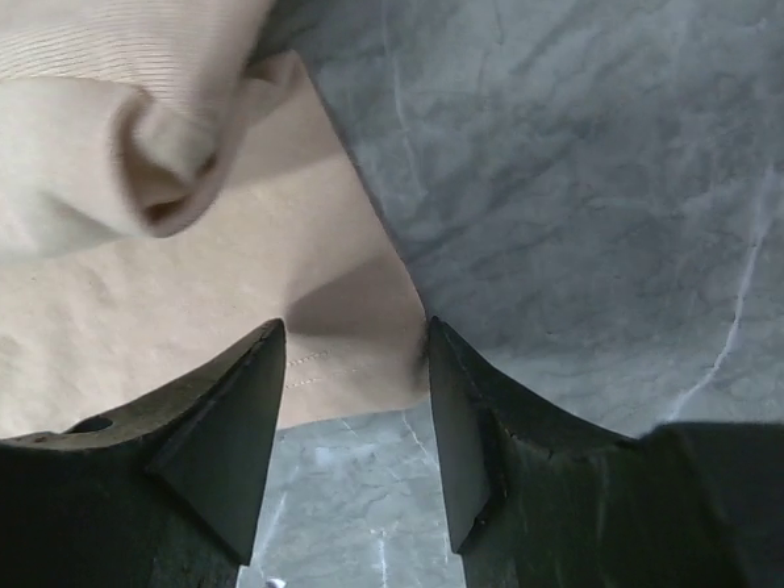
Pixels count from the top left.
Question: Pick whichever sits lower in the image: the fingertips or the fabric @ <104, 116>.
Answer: In the image, the fingertips appear lower than the fabric @ <104, 116>.

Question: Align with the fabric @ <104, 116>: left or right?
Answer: Left, no doubt.

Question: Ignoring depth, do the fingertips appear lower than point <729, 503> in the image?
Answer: No.

